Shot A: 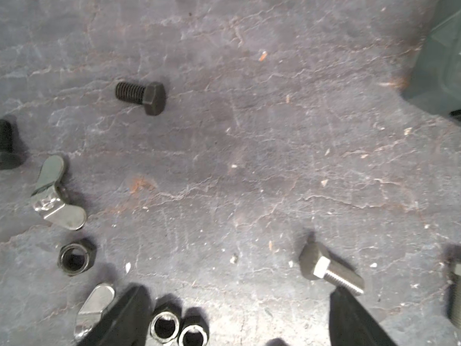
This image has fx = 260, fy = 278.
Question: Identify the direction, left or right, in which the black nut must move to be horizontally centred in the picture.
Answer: right

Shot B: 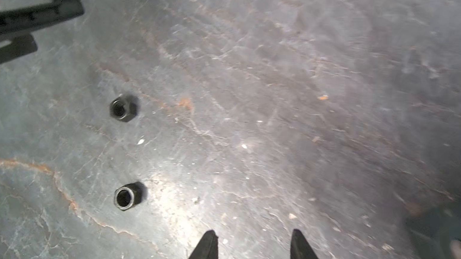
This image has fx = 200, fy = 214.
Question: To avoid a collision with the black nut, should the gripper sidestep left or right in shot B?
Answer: right

